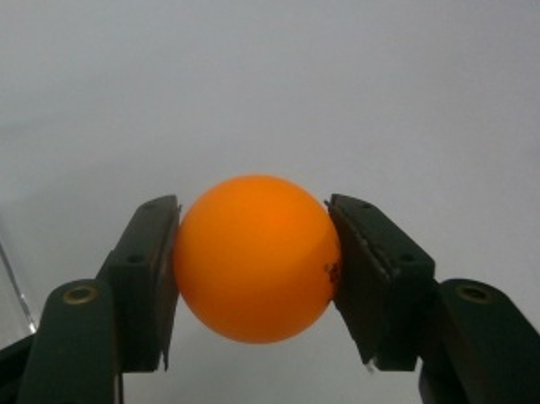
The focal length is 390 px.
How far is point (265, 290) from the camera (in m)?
0.079
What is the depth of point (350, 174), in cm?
25.4
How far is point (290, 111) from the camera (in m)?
0.266
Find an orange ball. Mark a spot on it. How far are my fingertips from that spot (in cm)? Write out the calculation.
Where the fingertips would meet: pixel (249, 229), depth ≈ 11.4 cm
Orange ball: pixel (256, 250), depth ≈ 8.0 cm
Forward = object depth - fingertip depth = 8.0 - 11.4 = -3.4 cm
Right of the fingertips ≈ -0.1 cm
Down from the fingertips ≈ 0.2 cm
Distance = √(forward² + right² + down²) = √((-3.4)² + (-0.1)² + 0.2²) = 3.4 cm
